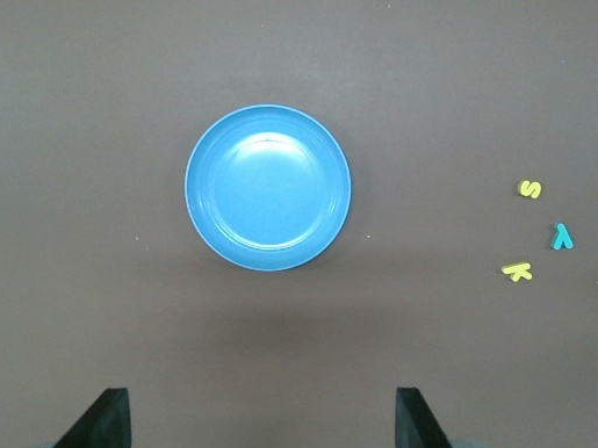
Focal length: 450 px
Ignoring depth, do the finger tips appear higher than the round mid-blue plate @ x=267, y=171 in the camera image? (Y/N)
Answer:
N
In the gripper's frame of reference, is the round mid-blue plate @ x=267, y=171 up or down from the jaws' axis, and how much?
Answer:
9.7 cm up
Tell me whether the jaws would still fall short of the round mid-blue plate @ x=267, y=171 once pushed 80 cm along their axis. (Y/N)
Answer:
N
